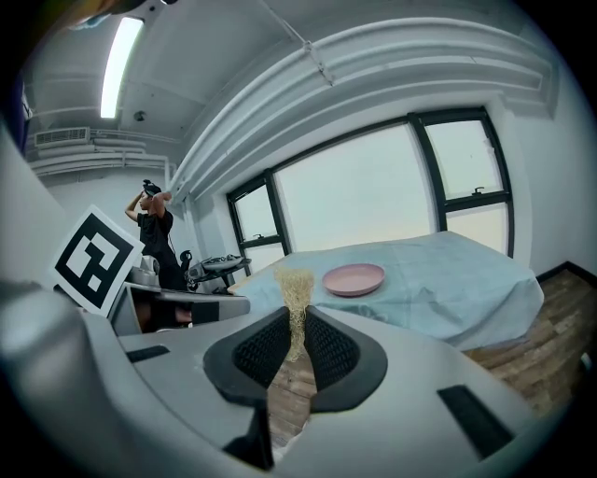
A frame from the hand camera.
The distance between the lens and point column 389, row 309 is one foot.
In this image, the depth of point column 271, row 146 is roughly four feet.
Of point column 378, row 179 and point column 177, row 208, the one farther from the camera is point column 177, row 208.
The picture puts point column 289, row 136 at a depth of four feet.
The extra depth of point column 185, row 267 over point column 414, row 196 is two feet.
